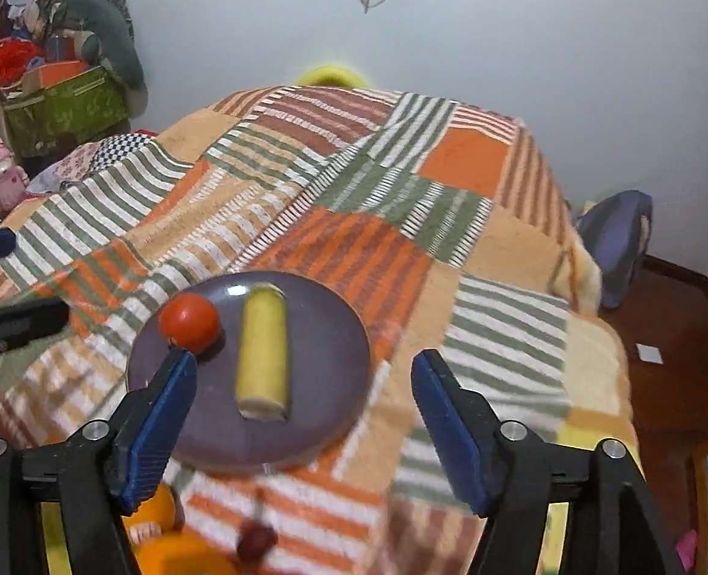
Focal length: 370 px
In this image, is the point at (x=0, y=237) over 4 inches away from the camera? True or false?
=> true
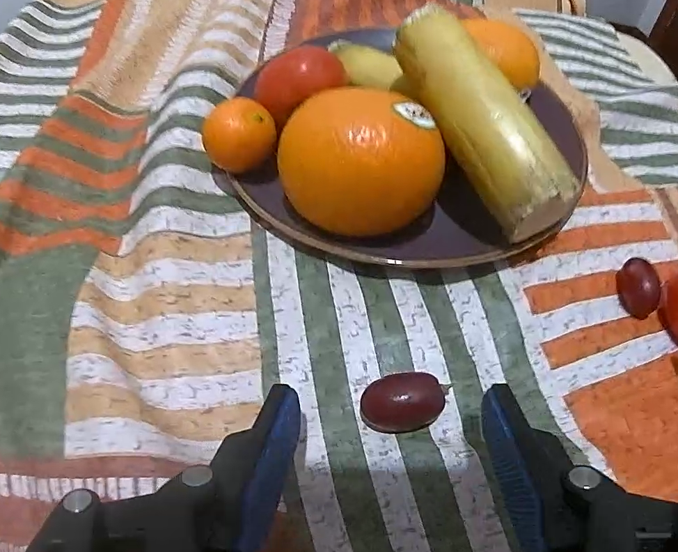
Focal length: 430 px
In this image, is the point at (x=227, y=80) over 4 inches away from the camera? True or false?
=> true
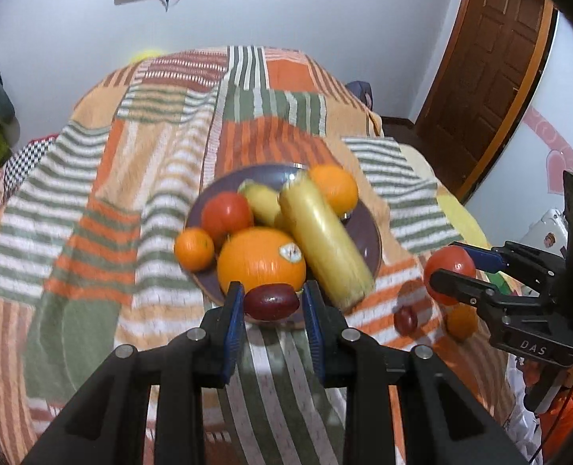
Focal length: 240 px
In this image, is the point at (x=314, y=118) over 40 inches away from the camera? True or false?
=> false
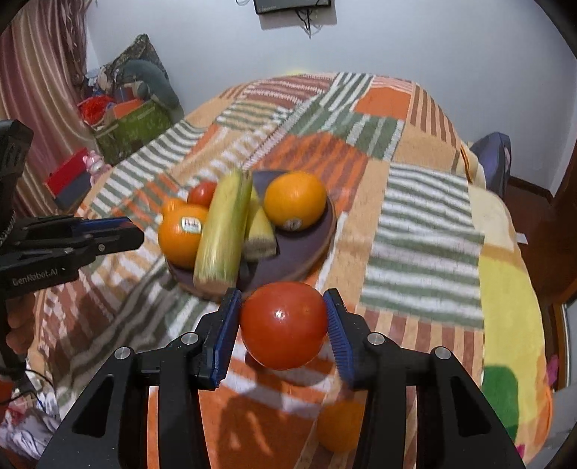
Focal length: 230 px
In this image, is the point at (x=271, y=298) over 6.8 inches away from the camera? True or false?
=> false
